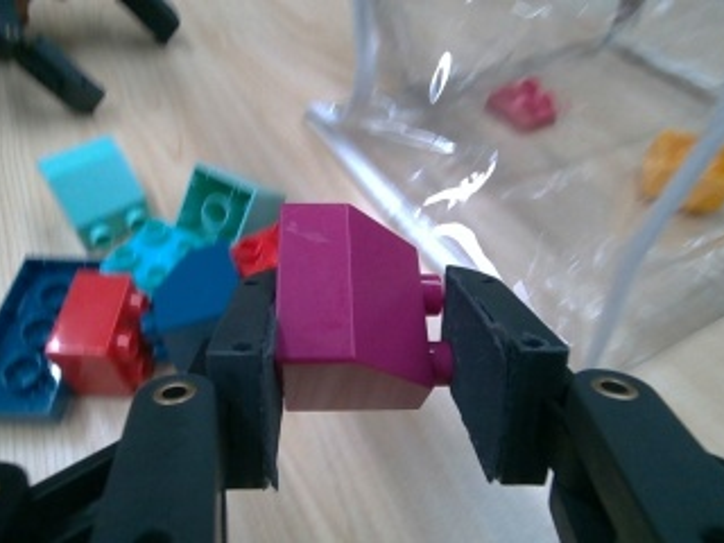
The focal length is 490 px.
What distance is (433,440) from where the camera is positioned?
16.9 cm

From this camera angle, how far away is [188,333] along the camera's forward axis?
155 mm

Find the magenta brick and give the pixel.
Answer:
[345, 306]

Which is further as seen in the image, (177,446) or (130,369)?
(130,369)

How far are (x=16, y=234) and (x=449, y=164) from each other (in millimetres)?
210

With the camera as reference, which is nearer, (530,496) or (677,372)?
(530,496)

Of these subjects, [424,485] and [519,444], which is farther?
[424,485]

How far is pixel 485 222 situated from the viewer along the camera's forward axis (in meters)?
0.237

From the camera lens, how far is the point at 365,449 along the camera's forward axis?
164 millimetres

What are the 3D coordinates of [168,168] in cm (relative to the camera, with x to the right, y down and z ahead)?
(-9.8, -5.2, 24.2)

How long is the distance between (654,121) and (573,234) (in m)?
0.126

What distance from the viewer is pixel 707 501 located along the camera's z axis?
0.049 metres

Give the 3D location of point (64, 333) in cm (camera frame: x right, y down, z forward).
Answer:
(-9.2, 1.9, 14.5)

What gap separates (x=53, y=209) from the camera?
0.217 metres

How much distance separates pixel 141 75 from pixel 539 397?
1.007 feet

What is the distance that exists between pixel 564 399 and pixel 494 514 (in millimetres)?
102

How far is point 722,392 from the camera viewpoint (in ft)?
0.632

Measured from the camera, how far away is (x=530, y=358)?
71mm
